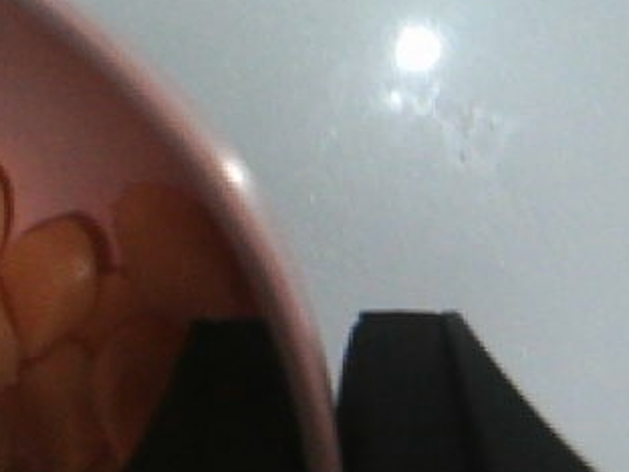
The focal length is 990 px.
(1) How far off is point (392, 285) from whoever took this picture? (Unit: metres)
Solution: 0.329 metres
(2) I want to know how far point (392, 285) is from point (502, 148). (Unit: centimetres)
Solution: 6.4 centimetres
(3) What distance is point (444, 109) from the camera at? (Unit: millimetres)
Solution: 350 millimetres
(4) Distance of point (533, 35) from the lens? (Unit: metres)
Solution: 0.360 metres
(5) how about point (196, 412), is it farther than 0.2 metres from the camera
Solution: no
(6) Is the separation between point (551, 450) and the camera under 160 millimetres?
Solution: yes
